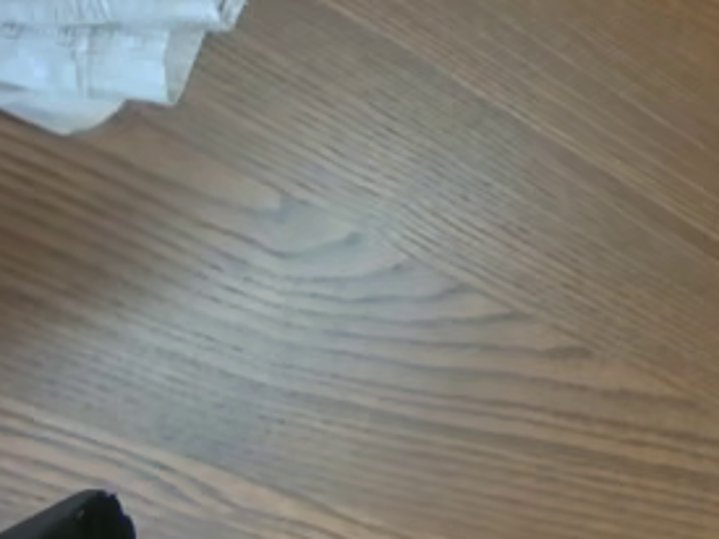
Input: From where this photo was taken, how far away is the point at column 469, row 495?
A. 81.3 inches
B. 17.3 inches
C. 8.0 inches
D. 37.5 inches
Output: B
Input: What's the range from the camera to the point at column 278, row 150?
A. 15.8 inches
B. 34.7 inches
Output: A
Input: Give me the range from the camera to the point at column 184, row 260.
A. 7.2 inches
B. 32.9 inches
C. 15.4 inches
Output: C
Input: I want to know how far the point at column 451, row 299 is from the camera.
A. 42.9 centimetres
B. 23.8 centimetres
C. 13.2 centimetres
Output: A
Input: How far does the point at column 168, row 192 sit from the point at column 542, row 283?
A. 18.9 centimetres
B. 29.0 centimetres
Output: A
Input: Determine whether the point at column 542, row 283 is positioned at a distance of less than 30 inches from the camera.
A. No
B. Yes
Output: B
